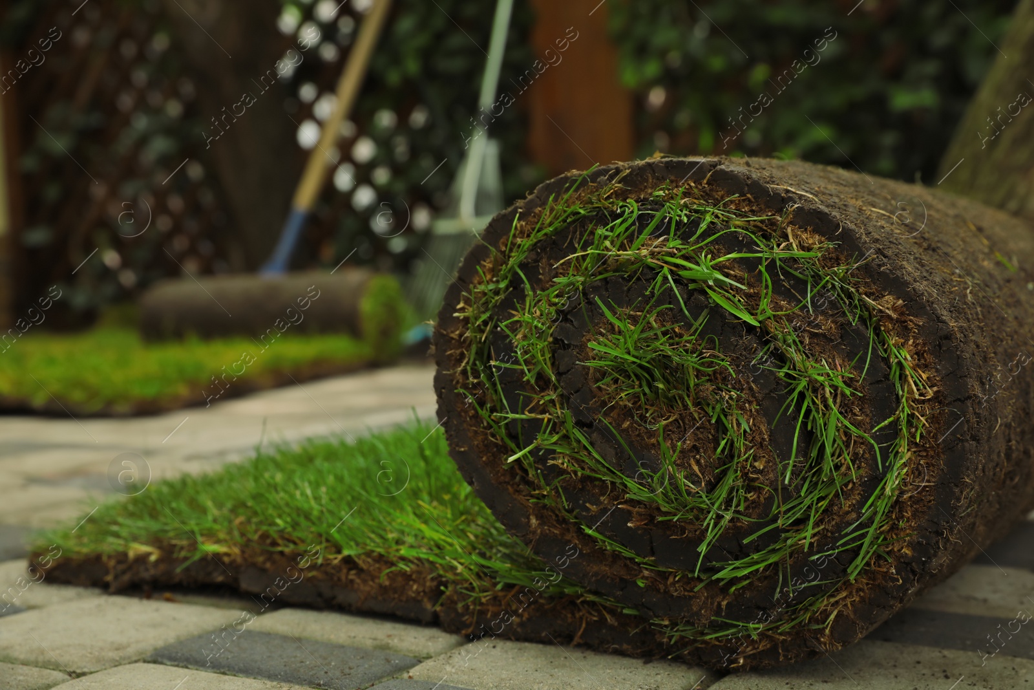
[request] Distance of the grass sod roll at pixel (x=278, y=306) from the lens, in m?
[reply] Roughly 2.29m.
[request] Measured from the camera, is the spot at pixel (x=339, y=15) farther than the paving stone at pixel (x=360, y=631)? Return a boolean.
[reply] True
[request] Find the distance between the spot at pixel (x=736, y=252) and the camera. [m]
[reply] Roughly 0.80m.
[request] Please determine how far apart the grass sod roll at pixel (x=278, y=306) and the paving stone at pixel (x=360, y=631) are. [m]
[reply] Roughly 1.42m.
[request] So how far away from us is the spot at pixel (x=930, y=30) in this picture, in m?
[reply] Roughly 2.02m.
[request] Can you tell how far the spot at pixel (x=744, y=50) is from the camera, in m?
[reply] Roughly 2.18m.
